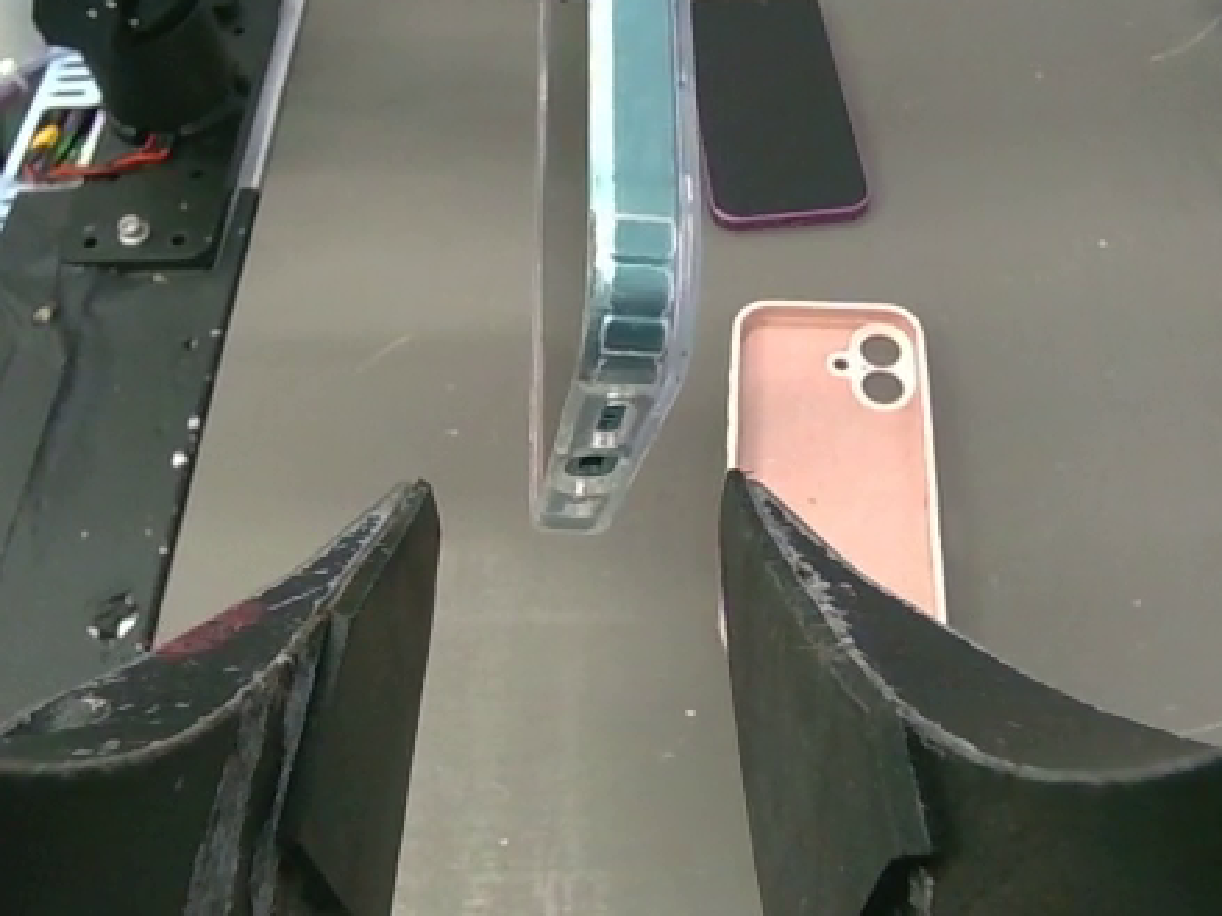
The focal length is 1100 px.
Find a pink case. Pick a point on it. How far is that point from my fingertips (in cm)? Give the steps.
Where the fingertips would meet: at (579, 511), depth ~ 14.9 cm
Pink case: at (833, 435), depth ~ 41.8 cm
Forward = object depth - fingertip depth = 41.8 - 14.9 = 26.9 cm
Right of the fingertips ~ 9.1 cm
Down from the fingertips ~ 0.8 cm
Total distance = sqrt(forward**2 + right**2 + down**2) = sqrt(26.9**2 + 9.1**2 + 0.8**2) = 28.4 cm
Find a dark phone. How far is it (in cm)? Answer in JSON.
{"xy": [778, 132], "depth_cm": 50.2}
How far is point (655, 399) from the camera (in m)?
0.112
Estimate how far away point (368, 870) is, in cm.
10.5
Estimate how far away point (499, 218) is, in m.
0.492
